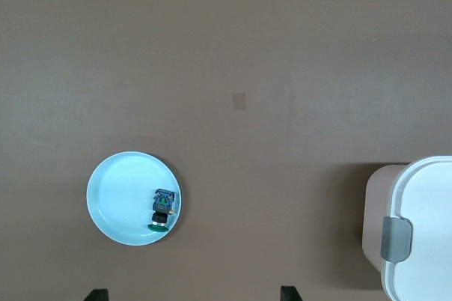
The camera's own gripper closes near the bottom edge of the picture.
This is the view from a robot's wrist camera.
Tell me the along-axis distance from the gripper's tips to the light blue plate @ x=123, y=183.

around 40.7 cm

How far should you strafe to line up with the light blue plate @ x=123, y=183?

left 16.9 cm

